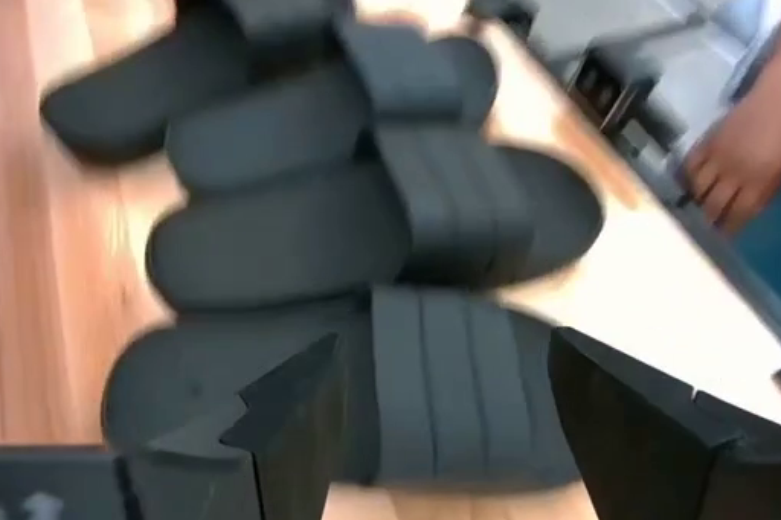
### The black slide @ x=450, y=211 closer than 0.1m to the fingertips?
No

